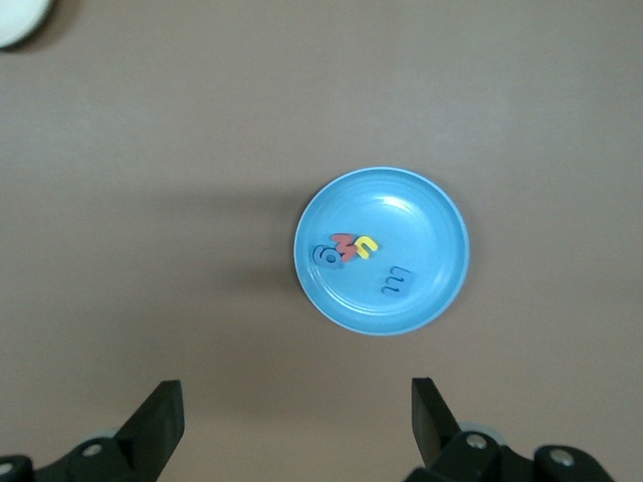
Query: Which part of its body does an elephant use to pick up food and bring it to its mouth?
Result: An elephant uses its trunk.
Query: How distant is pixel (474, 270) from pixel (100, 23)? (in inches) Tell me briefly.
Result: Approximately 21 inches.
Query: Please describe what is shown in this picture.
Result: The picture shows a round blue plate with small red, yellow and blue character-shaped pieces on it, resting on a plain greyish-beige surface, with two black gripper fingers at the bottom edge and part of a rounded white object in the top left corner.
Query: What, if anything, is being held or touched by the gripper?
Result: Nothing at all
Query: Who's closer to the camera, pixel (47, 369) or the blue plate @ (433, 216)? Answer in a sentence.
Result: The blue plate @ (433, 216) is closer.
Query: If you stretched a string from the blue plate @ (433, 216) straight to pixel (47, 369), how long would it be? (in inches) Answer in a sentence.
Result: I'd say 23 inches.
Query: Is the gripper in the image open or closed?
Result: The gripper is open.
